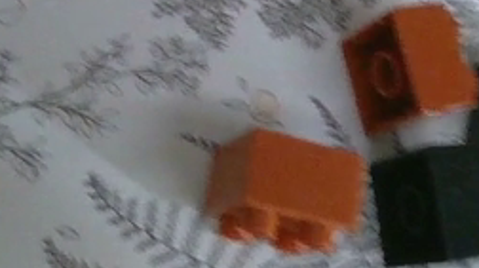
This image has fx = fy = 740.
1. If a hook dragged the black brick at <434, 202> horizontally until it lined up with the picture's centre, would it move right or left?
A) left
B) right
A
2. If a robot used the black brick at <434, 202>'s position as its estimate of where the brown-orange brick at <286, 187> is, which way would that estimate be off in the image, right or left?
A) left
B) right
B
